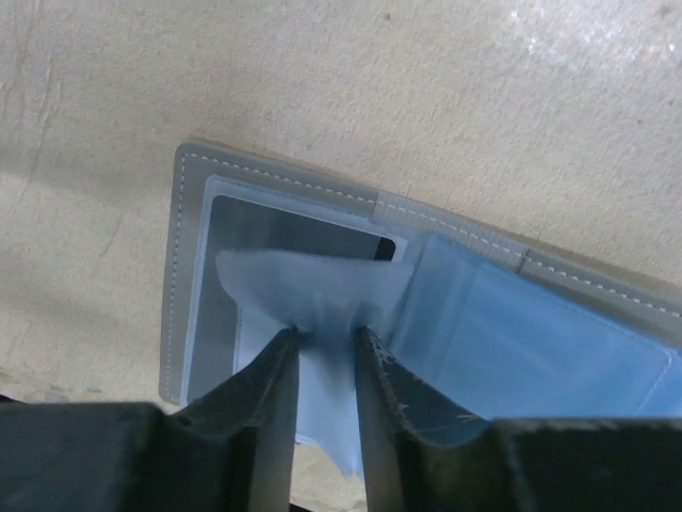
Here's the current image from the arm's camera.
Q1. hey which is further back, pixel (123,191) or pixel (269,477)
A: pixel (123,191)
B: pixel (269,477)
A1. A: pixel (123,191)

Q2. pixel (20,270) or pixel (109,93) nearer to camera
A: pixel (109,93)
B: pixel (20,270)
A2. A: pixel (109,93)

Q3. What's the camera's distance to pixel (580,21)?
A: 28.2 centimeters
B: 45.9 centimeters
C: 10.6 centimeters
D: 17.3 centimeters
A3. C: 10.6 centimeters

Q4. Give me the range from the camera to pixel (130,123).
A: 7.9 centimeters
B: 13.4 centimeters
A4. B: 13.4 centimeters

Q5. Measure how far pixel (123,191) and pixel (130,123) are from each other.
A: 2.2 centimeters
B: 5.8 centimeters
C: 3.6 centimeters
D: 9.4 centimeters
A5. A: 2.2 centimeters

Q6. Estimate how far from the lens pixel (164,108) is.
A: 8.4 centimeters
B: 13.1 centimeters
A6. B: 13.1 centimeters

